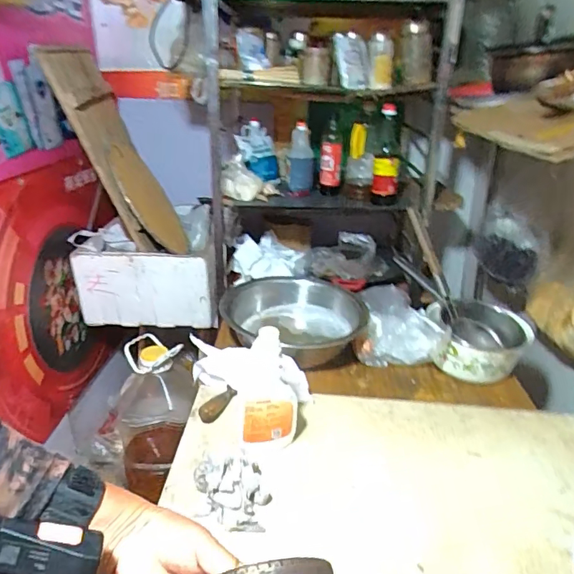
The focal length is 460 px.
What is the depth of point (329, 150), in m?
1.430
